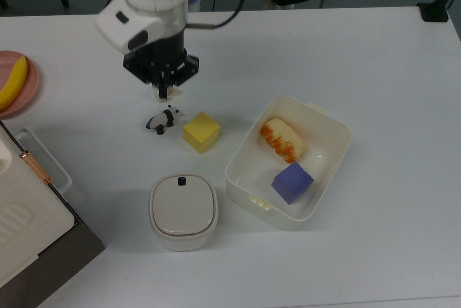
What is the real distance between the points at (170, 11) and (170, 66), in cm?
13.0
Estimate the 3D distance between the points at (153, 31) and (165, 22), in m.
0.02
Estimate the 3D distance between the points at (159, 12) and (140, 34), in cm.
3.9
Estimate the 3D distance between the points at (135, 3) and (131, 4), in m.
0.009
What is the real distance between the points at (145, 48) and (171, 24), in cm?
6.6
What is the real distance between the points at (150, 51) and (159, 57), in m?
0.02
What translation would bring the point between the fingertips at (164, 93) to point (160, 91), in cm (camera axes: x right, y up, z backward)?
-0.5, 0.0, 2.1
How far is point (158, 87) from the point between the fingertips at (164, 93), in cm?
3.5
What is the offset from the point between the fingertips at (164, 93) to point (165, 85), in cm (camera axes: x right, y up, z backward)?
0.6, 0.8, 4.0
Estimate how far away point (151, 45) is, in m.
0.55
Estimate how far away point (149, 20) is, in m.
0.49
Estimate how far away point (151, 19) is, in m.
0.50
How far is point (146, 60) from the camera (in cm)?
62.1
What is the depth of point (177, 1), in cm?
49.4
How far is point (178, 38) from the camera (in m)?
0.56
